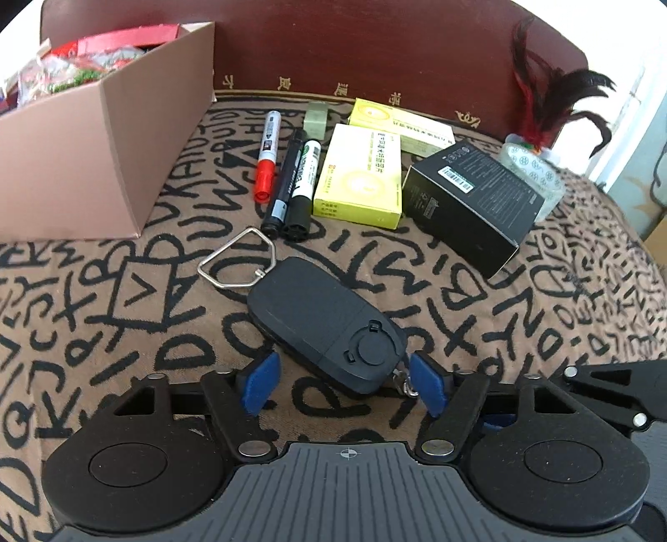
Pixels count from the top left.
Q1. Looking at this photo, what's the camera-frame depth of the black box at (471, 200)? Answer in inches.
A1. I'd estimate 8.2 inches.

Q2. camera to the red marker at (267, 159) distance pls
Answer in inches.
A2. Somewhere near 9.5 inches.

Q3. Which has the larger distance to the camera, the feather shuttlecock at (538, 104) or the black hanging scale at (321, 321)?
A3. The feather shuttlecock is further.

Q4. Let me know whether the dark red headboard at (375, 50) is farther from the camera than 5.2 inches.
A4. yes

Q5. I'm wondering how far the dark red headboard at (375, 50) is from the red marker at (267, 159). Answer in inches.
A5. My estimate is 8.7 inches.

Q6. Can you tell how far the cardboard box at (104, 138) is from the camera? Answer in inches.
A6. About 4.6 inches.

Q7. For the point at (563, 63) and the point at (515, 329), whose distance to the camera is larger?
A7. Probably the point at (563, 63).

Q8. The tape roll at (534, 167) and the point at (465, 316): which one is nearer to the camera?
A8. The point at (465, 316) is nearer the lens.

